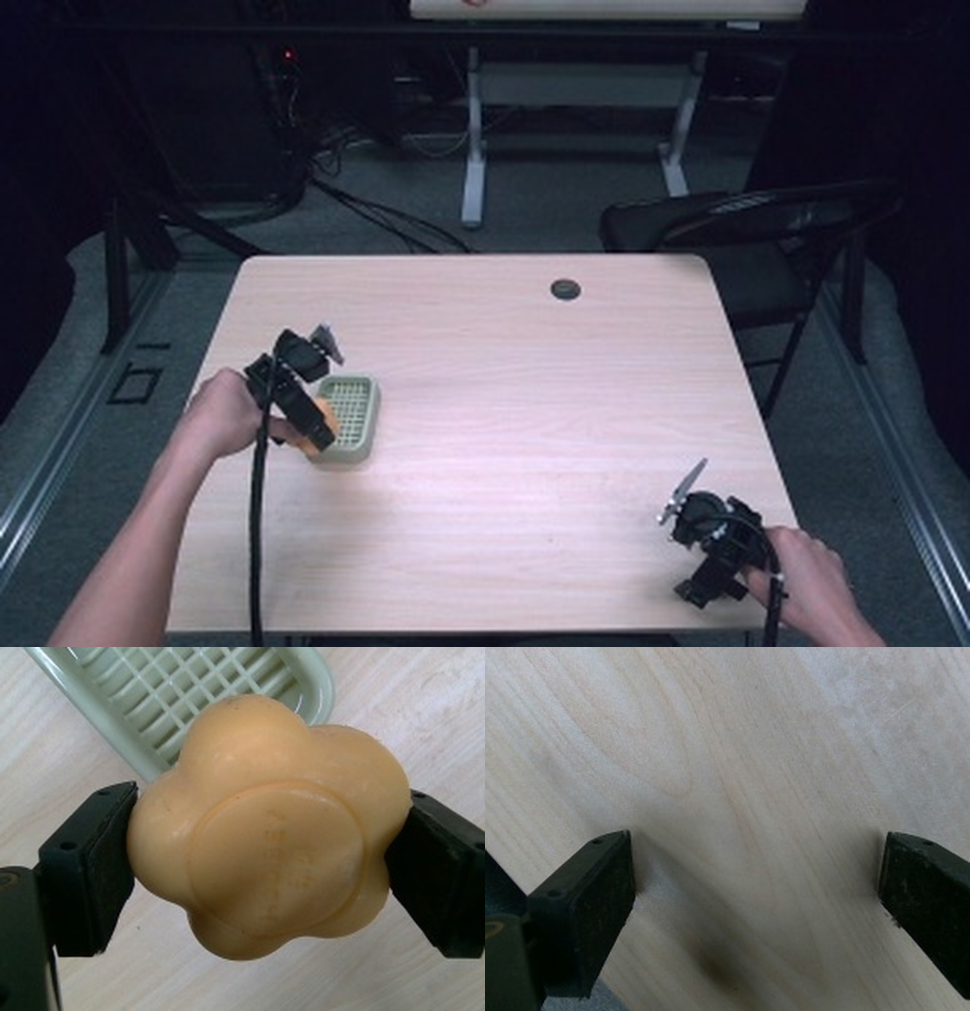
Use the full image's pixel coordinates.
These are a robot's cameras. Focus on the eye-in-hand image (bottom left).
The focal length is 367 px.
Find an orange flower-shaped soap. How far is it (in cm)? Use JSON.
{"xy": [266, 838], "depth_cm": 7.5}
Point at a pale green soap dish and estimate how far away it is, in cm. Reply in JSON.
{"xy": [297, 671], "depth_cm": 15.8}
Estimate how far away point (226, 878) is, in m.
0.078
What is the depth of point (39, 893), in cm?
6.8
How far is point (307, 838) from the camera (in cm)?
7.6
